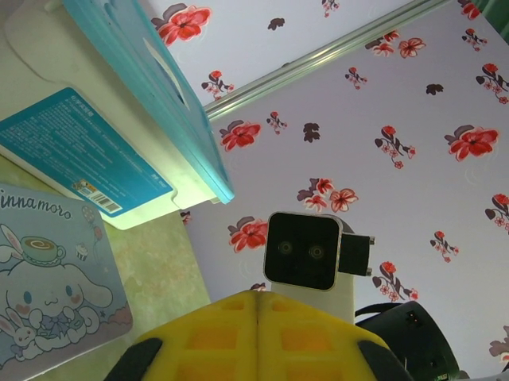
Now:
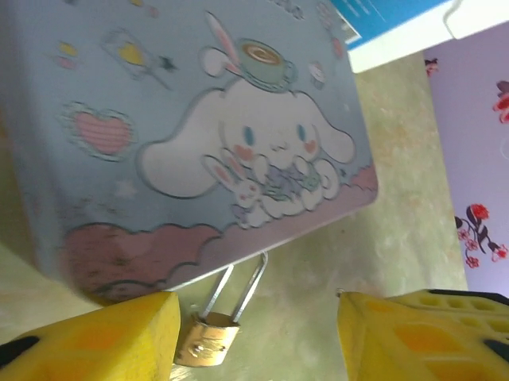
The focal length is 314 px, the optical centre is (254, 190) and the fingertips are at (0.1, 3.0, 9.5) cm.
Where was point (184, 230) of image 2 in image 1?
out of view
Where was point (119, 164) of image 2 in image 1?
out of view
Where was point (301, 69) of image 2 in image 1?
[69, 249]
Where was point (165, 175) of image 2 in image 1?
out of view
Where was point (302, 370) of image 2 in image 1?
out of view
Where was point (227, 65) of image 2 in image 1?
[13, 254]
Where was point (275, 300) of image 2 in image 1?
out of view
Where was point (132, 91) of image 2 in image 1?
out of view
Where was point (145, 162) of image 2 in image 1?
out of view
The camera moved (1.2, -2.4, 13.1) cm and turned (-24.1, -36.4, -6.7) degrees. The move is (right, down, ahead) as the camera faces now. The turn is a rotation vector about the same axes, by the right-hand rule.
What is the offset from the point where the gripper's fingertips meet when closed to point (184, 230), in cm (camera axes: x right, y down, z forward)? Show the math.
Match in image 1: out of view, so can't triangulate
Depth by eye ≈ 10.0 cm
Right of the camera = (x − centre x) × depth / focal length = (184 − 254) × 10.0 / 314 = -2.2 cm
Down from the camera = (y − centre y) × depth / focal length = (230 − 190) × 10.0 / 314 = 1.3 cm
Offset = (right, down, depth) − fingertips = (-2.2, 1.3, 10.0) − (0.1, 3.0, 9.5) = (-2.3, -1.7, 0.5) cm
Between the fingers? maybe
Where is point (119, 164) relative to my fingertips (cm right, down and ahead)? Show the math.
Match in image 1: out of view, so can't triangulate
Depth by eye ≈ 9.0 cm
Right of the camera = (x − centre x) × depth / focal length = (119 − 254) × 9.0 / 314 = -3.9 cm
Down from the camera = (y − centre y) × depth / focal length = (164 − 190) × 9.0 / 314 = -0.7 cm
Offset = (right, down, depth) − fingertips = (-3.9, -0.7, 9.0) − (0.1, 3.0, 9.5) = (-4.0, -3.7, -0.5) cm
Between the fingers? no
